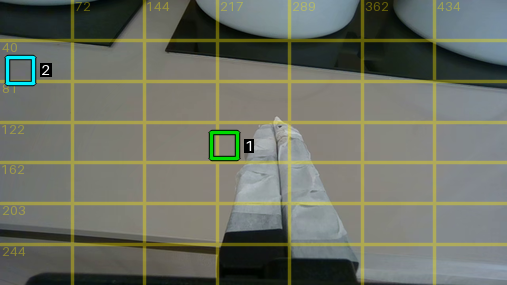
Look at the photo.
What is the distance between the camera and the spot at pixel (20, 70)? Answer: 12.5 inches
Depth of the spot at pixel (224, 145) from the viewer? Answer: 10.6 inches
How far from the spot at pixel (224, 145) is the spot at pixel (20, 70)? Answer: 11.1 inches
